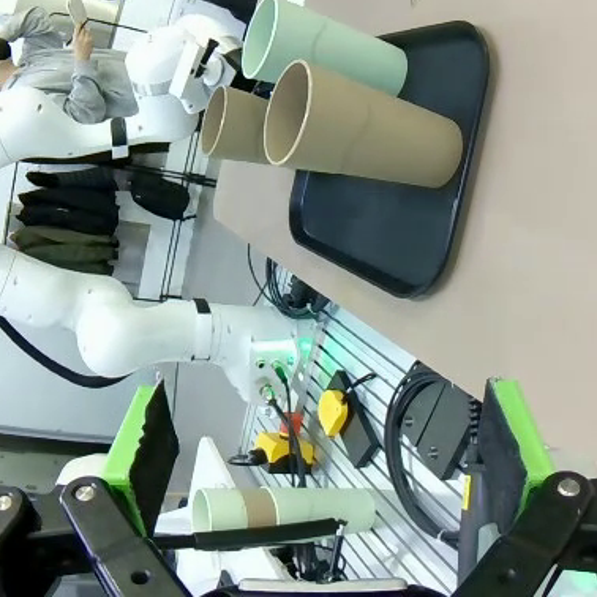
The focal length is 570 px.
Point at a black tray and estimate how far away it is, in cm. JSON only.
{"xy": [389, 232], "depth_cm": 57.9}
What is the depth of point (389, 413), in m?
0.740
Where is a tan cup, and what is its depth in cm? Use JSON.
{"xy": [329, 123], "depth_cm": 42.2}
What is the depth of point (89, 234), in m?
3.948
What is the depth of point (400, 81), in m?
0.584
